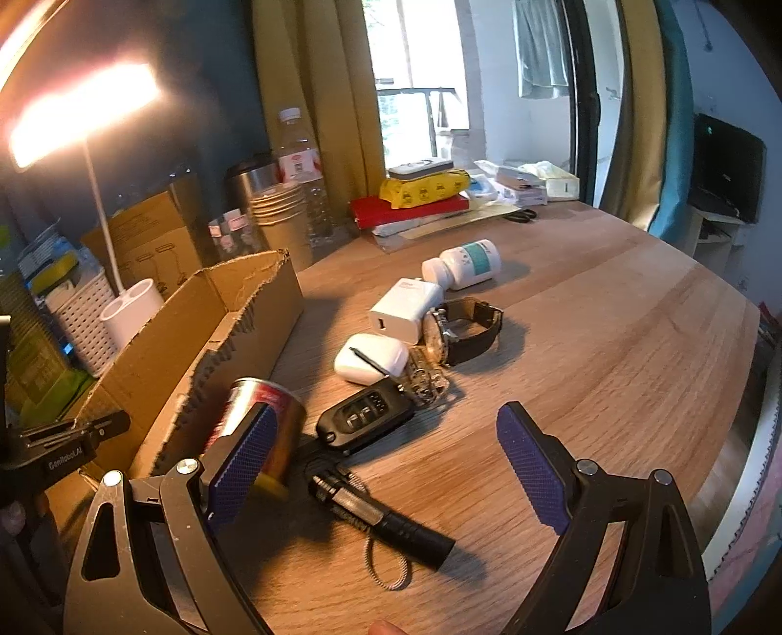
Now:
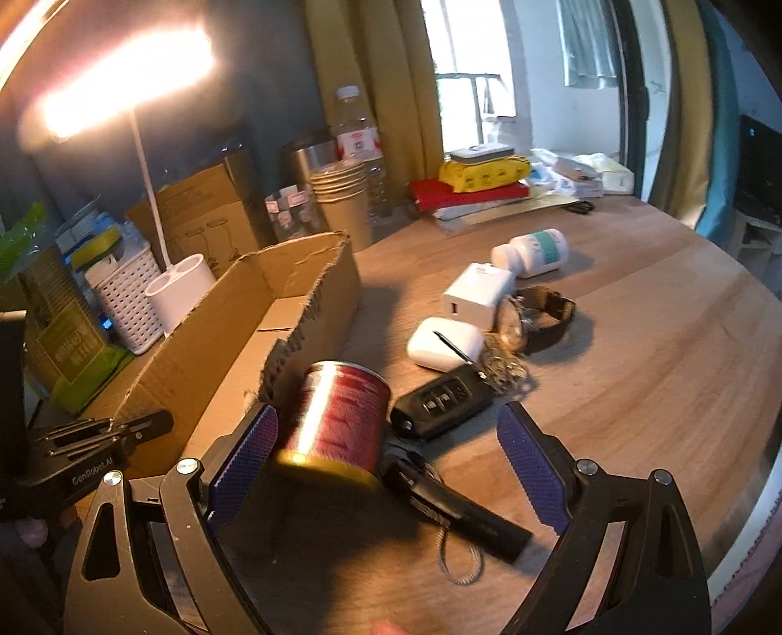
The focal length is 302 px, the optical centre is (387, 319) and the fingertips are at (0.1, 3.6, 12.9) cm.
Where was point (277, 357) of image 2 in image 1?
[206, 365]
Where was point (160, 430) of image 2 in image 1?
[119, 428]
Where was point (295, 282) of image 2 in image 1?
[243, 297]
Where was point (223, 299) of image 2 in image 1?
[176, 313]
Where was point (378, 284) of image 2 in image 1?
[317, 302]
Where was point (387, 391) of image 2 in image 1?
[301, 407]
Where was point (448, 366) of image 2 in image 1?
[371, 380]
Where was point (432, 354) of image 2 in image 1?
[355, 370]
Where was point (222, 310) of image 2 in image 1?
[175, 323]
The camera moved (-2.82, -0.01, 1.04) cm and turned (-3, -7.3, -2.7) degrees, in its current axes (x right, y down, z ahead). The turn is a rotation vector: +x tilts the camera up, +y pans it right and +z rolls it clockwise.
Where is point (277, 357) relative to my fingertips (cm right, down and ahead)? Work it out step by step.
Match in image 1: (206, 365)
Lens distortion: too large to triangulate
Depth by eye: about 15.2 cm
Right of the camera: about -5.9 cm
Down from the camera: about 2.0 cm
From the fingertips = (right, down, depth) - fingertips = (-5.9, 2.0, 15.2) - (0.1, 3.6, 12.9) = (-6.0, -1.6, 2.3) cm
Between the fingers? no
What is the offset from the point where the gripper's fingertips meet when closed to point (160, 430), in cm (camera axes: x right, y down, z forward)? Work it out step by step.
Match in image 1: (119, 428)
Lens distortion: too large to triangulate
Depth by eye: about 16.3 cm
Right of the camera: about -16.7 cm
Down from the camera: about 8.1 cm
From the fingertips = (right, down, depth) - fingertips = (-16.7, 8.1, 16.3) - (0.1, 3.6, 12.9) = (-16.8, 4.5, 3.4) cm
Between the fingers? no
